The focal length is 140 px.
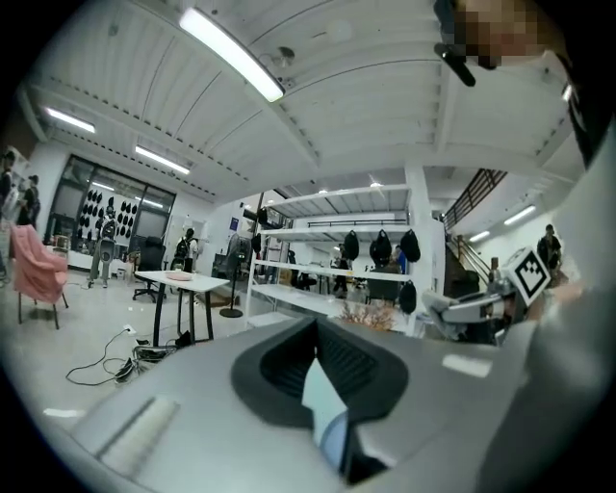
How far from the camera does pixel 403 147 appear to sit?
1726 millimetres

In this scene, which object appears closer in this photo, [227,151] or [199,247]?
[227,151]

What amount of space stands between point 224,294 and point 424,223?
11.837ft

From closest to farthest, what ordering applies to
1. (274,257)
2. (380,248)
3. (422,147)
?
1. (380,248)
2. (422,147)
3. (274,257)

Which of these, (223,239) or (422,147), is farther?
(223,239)

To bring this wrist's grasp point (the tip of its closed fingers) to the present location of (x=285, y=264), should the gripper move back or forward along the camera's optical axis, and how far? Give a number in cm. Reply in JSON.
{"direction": "forward", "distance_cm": 158.5}

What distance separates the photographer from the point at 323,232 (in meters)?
1.55

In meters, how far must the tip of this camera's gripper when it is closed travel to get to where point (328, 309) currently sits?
1.38

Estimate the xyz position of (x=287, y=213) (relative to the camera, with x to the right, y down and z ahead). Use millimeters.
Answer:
(-384, -513, 2344)

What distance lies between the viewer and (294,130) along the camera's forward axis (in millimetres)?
1684

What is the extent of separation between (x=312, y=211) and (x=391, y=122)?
5.487 ft

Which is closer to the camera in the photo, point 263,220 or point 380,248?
point 380,248

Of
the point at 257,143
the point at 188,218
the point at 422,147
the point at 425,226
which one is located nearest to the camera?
the point at 425,226

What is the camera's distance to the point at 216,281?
132.1 centimetres

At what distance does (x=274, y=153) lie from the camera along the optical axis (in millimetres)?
2299

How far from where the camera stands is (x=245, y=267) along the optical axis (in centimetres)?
524.5

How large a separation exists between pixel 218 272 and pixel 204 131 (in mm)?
3747

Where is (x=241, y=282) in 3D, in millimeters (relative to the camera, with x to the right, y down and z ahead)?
(-2119, 1171, 4108)

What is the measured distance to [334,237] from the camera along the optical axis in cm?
182.4

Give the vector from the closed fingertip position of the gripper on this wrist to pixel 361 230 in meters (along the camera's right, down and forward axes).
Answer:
(0.470, -0.183, 1.211)

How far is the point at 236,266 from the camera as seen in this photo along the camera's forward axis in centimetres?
237.7

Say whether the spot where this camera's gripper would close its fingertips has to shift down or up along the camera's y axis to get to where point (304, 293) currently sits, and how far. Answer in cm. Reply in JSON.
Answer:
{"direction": "down", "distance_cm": 64.9}

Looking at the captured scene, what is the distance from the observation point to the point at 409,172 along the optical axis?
1.58 m

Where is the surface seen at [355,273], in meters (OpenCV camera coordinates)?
(0.410, 0.270, 1.275)

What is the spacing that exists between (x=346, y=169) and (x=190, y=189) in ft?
13.49

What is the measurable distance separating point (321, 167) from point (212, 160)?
88.15 inches

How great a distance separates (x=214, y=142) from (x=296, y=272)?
9.655 feet
